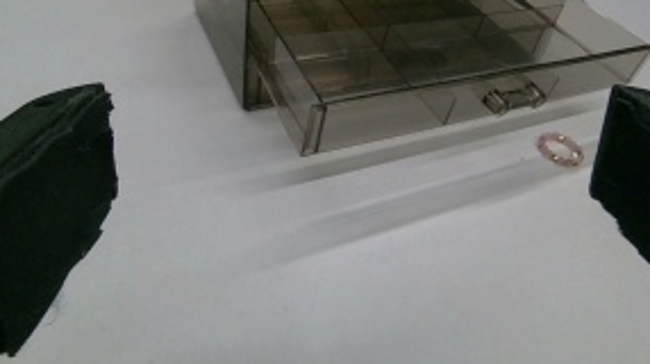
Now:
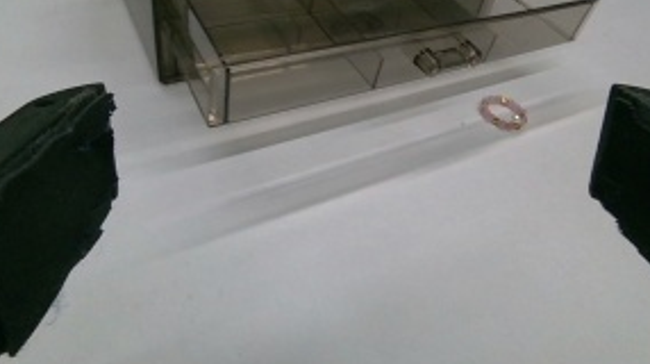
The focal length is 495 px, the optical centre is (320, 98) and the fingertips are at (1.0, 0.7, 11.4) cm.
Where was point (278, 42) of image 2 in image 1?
[348, 74]
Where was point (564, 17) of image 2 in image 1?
[623, 62]
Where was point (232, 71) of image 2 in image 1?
[328, 108]
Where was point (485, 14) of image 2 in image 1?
[544, 56]
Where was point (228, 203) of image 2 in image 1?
[311, 224]
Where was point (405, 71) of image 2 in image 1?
[474, 109]
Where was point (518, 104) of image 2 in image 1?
[574, 141]
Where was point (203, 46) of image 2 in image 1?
[297, 82]
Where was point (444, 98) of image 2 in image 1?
[504, 133]
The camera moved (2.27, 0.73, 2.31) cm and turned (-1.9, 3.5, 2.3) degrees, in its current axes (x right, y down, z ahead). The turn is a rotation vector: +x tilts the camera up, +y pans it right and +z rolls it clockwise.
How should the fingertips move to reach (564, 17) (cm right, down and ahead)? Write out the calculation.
Same point in image 1: (623, 62)
Lens distortion: small
With the camera's turn undone = (623, 62) rotated by (1.9, -3.5, -2.3) degrees = (582, 36)
Parallax in y = 36 - 17 = 19 px
Pixels from centre = 36 - 98 = -62 px
Depth = (focal length * move down - pixels from centre * move ahead) / parallax = (495 * 0.73 - (-62) * 2.31) / 19 = (361.35 - (-143.22)) / 19 = 504.57 / 19 = 26.6 cm
Right of the camera = (x - centre x) * depth / focal length = (564 - 320) * 26.6 / 495 = 13.1 cm
Down from the camera = (y - centre y) * depth / focal length = (17 - 98) * 26.6 / 495 = -4.4 cm
Offset = (right, down, depth) - fingertips = (13.1, -4.4, 26.6) - (1.0, 0.7, 11.4) = (12.1, -5.1, 15.2) cm
Would closing now pinch that exact spot? no
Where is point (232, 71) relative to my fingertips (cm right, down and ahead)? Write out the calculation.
Same point in image 1: (328, 108)
Lens distortion: small
With the camera's turn undone = (328, 108) rotated by (1.9, -3.5, -2.3) degrees = (298, 92)
Parallax in x = 298 - 232 = 66 px
Pixels from centre = 298 - 320 = -22 px
Depth = (focal length * move right - pixels from centre * move ahead) / parallax = (495 * 2.27 - (-22) * 2.31) / 66 = (1123.65 - (-50.82)) / 66 = 1174.47 / 66 = 17.8 cm
Right of the camera = (x - centre x) * depth / focal length = (232 - 320) * 17.8 / 495 = -3.2 cm
Down from the camera = (y - centre y) * depth / focal length = (71 - 98) * 17.8 / 495 = -1.0 cm
Offset = (right, down, depth) - fingertips = (-3.2, -1.0, 17.8) - (1.0, 0.7, 11.4) = (-4.2, -1.7, 6.4) cm
Would closing now pinch that exact spot? no
